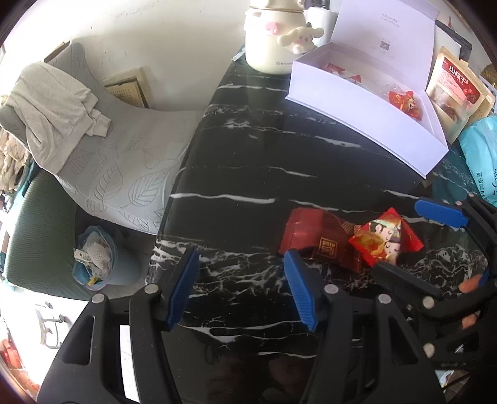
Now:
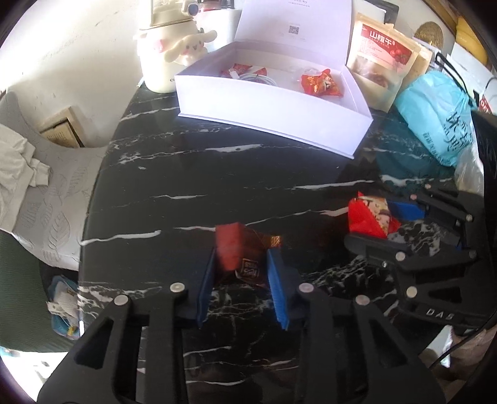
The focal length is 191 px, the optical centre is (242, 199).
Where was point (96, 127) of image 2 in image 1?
[166, 92]
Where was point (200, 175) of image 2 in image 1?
[311, 158]
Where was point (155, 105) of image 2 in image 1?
[256, 82]
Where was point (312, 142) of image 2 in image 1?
[398, 155]
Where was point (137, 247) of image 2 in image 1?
[246, 211]
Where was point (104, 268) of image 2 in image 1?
[201, 225]
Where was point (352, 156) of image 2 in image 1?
[425, 176]
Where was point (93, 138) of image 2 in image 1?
[161, 101]
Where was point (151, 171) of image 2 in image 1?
[262, 142]
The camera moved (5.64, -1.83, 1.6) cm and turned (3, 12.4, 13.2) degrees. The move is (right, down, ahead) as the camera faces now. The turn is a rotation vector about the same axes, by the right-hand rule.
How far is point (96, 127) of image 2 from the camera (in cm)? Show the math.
Same point in image 1: (166, 92)
Lens distortion: too large to triangulate
Depth by eye ≈ 55.7 cm
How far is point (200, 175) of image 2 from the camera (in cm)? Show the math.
Same point in image 1: (311, 158)
Lens distortion: too large to triangulate
Depth by eye ≈ 16.7 cm
